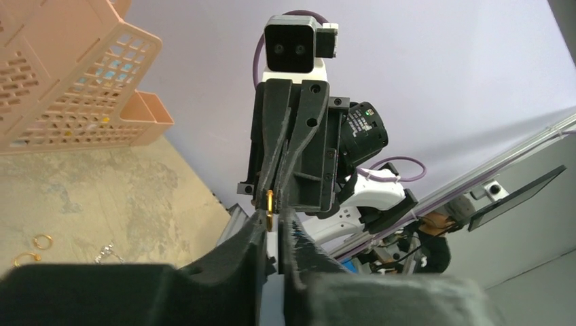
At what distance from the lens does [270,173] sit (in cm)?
16.7

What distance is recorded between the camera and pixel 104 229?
47.3 cm

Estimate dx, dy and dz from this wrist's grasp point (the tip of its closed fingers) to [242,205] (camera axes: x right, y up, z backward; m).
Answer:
(-0.144, -0.096, -0.745)

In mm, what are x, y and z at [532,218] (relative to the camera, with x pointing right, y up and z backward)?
(2007, -440, -2416)

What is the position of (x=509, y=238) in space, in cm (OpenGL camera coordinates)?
(187.6, -62.5, -249.9)

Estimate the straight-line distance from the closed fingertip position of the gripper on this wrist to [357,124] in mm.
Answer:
185

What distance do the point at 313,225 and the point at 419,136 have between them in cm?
40.2

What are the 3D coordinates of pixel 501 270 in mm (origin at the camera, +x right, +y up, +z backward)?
(1906, -955, -2630)

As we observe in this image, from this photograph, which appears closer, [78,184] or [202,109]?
[78,184]

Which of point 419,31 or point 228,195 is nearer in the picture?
point 419,31

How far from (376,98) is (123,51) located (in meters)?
0.570

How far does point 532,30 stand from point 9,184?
1032 millimetres

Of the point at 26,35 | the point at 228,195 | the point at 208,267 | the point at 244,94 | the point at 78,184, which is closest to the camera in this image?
the point at 208,267

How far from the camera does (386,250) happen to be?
956 millimetres

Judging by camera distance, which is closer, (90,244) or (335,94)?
(90,244)

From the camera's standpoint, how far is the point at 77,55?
33.8cm

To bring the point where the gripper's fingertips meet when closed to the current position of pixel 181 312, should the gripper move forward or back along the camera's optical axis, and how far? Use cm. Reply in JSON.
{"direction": "back", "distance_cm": 11.2}

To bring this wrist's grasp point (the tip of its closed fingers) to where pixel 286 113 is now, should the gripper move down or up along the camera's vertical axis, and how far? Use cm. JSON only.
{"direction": "up", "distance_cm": 6.4}

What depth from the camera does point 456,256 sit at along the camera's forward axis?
2595 millimetres

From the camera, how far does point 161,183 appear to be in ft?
2.155

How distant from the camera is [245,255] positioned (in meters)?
0.086

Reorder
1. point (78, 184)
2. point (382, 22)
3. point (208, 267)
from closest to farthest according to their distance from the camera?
1. point (208, 267)
2. point (78, 184)
3. point (382, 22)

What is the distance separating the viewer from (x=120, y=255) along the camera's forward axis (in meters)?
0.472

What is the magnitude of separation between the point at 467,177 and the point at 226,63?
70.6 centimetres

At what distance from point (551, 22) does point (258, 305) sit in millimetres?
904

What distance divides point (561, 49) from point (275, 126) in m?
0.830

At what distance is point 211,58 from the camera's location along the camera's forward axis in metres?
0.742
